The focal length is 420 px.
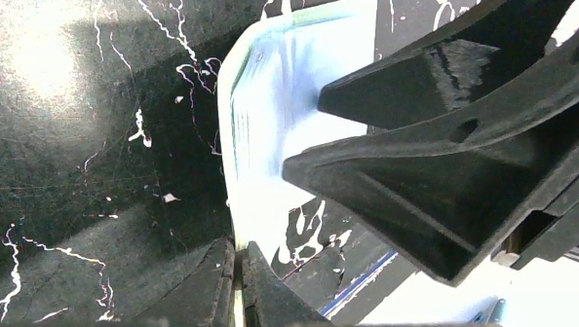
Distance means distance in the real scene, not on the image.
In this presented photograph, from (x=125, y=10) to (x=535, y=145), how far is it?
130mm

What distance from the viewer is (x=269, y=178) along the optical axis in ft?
0.648

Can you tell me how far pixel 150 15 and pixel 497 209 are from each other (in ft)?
0.433

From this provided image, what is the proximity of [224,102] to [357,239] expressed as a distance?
187 mm

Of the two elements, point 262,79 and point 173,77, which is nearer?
point 173,77

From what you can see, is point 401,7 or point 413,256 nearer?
point 413,256

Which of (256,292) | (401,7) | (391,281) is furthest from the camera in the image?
(391,281)

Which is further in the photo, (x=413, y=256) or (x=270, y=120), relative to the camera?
(x=270, y=120)

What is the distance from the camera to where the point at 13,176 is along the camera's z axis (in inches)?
5.02

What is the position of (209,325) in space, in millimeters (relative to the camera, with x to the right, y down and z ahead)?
(-14, 27, 68)

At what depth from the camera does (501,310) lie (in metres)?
0.756

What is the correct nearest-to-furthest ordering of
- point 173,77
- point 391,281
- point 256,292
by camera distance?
point 256,292, point 173,77, point 391,281

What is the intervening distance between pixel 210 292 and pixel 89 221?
88mm

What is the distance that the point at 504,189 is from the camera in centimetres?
14.0

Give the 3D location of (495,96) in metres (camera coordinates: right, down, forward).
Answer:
(0.056, -0.018, 0.124)

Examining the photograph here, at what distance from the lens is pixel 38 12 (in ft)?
0.389

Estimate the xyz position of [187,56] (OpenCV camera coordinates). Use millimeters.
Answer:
(-39, -40, 160)

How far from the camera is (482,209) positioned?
0.487ft

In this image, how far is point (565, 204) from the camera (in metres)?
0.122

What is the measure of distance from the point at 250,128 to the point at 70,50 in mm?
77

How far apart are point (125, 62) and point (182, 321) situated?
103 mm

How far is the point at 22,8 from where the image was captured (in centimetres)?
11.6

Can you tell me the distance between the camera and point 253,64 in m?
0.179
